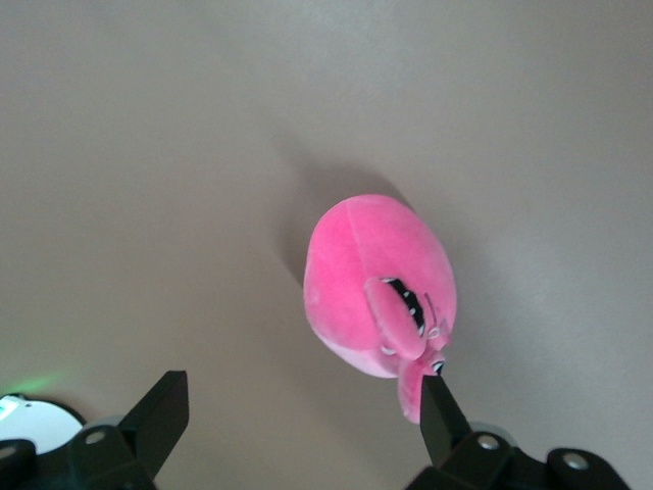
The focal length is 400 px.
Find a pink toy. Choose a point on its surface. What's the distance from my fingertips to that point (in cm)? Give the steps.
Where the fingertips would meet: at (304, 398), depth ≈ 16.4 cm
Pink toy: at (380, 286), depth ≈ 28.9 cm
Forward = object depth - fingertip depth = 28.9 - 16.4 = 12.5 cm
Right of the fingertips ≈ 4.7 cm
Down from the fingertips ≈ -3.5 cm
Total distance = √(forward² + right² + down²) = √(12.5² + 4.7² + (-3.5)²) = 13.8 cm
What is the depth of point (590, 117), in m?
0.381
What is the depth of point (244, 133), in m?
0.431
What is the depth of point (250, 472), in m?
0.582
